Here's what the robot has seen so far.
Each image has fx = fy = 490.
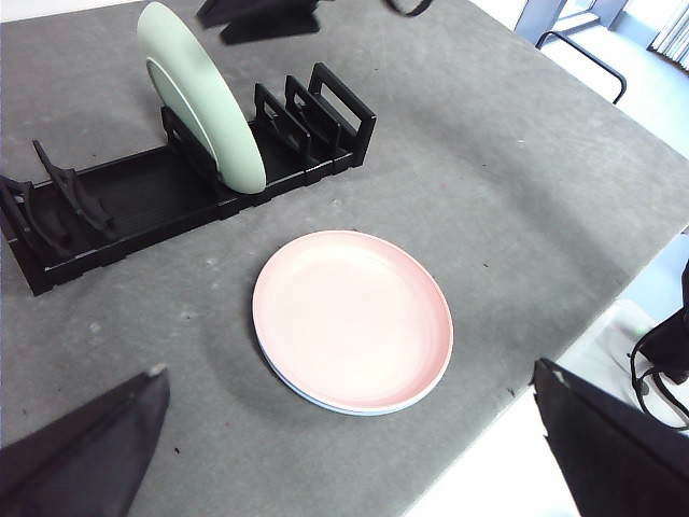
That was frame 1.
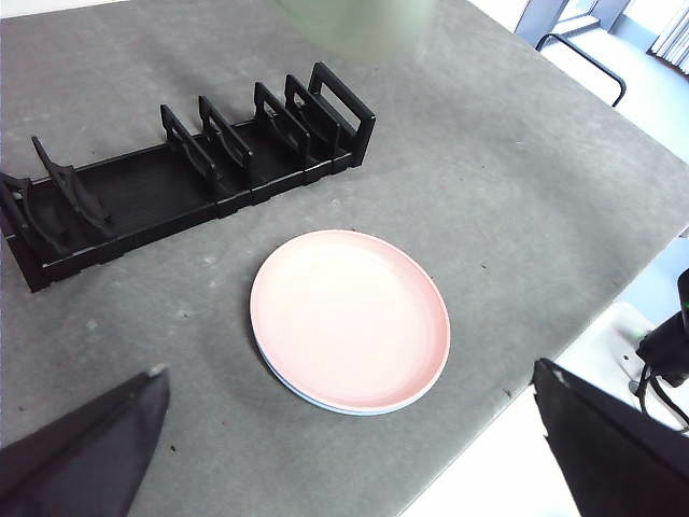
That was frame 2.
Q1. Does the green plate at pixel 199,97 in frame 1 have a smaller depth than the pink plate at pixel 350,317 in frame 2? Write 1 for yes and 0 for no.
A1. 1

